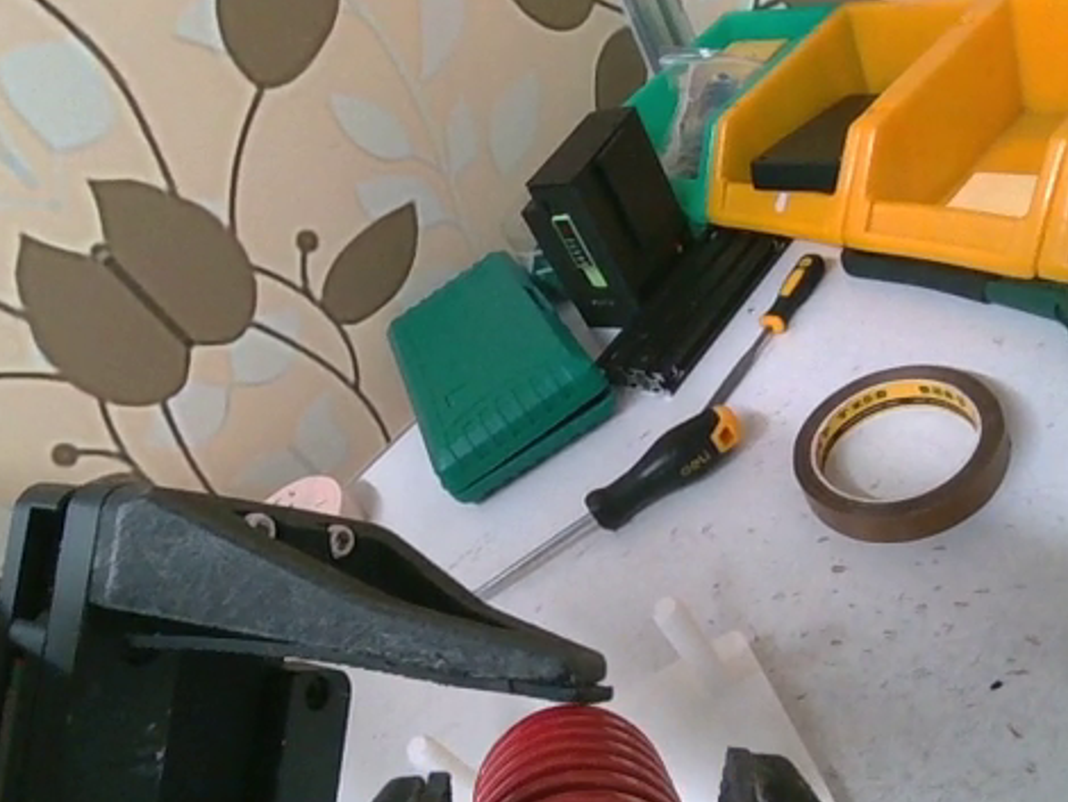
The tape roll: how wide? Measure in cm.
9.7 centimeters
Distance of the screwdriver near (691,448) from the lens? Measure in cm.
48.0 centimeters
